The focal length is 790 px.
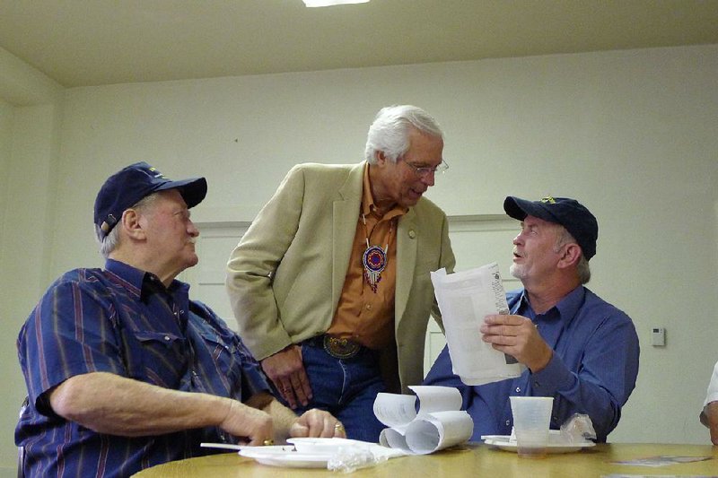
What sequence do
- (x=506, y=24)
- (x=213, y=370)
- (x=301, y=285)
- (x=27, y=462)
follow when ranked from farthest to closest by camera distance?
(x=506, y=24)
(x=301, y=285)
(x=213, y=370)
(x=27, y=462)

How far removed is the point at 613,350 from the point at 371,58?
365 centimetres

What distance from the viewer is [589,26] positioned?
4.78 meters

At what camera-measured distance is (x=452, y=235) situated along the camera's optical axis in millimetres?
5277

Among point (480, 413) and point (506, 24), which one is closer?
point (480, 413)

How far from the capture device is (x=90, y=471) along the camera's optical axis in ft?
4.99

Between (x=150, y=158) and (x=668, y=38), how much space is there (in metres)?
3.62

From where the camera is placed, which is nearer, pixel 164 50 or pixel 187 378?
pixel 187 378

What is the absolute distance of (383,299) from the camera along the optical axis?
250 cm

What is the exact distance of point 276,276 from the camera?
99.5 inches

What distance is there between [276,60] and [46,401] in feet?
13.7

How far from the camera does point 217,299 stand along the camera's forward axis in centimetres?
552

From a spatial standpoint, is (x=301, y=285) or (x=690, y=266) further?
(x=690, y=266)

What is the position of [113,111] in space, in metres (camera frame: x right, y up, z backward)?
(-1.83, 0.95, -5.86)

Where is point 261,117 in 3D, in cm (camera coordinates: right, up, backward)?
(-69, 86, -560)

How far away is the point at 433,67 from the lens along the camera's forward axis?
5.39 m

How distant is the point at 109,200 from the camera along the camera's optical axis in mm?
1957

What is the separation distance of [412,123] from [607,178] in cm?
281

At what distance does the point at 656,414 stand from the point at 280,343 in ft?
10.5

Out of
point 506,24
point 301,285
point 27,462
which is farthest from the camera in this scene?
point 506,24

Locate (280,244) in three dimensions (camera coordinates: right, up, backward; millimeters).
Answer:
(-250, -17, -2512)

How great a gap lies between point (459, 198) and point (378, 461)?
12.9 feet

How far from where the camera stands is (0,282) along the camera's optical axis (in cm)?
564
